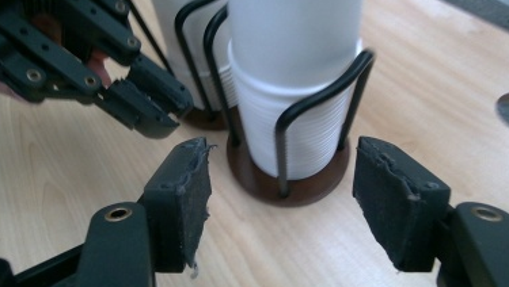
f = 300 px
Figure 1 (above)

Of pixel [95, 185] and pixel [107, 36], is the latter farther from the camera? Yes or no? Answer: No
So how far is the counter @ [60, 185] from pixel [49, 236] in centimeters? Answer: 4.8 centimetres
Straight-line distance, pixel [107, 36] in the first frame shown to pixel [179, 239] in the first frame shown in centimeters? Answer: 13.1 centimetres
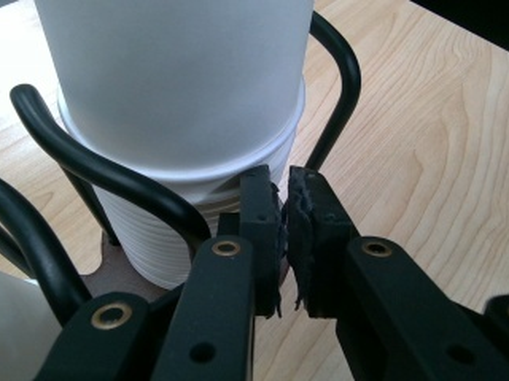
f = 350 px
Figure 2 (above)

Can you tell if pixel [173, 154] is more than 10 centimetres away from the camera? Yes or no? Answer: No
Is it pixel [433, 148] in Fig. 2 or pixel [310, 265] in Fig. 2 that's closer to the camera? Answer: Pixel [310, 265] in Fig. 2
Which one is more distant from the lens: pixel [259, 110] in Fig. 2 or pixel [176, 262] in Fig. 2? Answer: Pixel [176, 262] in Fig. 2
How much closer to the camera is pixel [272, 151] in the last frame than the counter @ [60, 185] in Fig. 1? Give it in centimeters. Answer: 18.3 centimetres
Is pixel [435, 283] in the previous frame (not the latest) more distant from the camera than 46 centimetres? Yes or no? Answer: No
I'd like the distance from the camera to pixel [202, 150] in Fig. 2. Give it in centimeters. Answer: 8.0 centimetres
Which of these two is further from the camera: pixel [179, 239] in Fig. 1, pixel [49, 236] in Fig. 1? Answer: Pixel [49, 236] in Fig. 1
